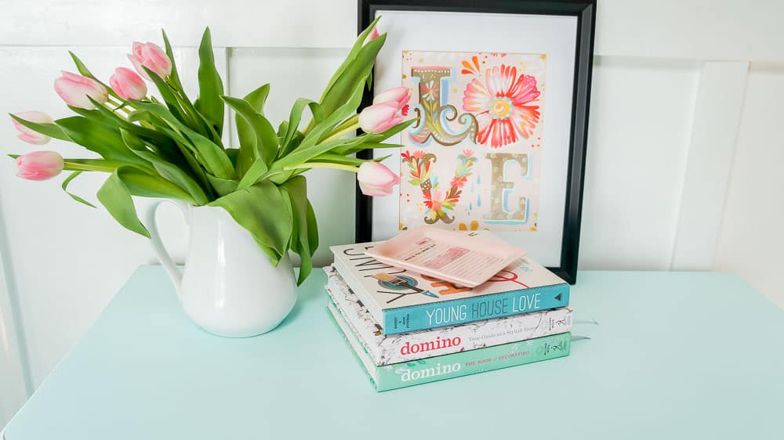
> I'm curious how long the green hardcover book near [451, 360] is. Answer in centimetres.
26.6
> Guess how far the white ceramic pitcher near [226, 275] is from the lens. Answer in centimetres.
107.7
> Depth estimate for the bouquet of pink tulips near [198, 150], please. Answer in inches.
40.3
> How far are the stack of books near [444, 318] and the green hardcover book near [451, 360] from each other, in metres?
0.057
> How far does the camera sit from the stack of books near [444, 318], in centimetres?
102.0
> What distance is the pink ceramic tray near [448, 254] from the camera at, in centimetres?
116.3
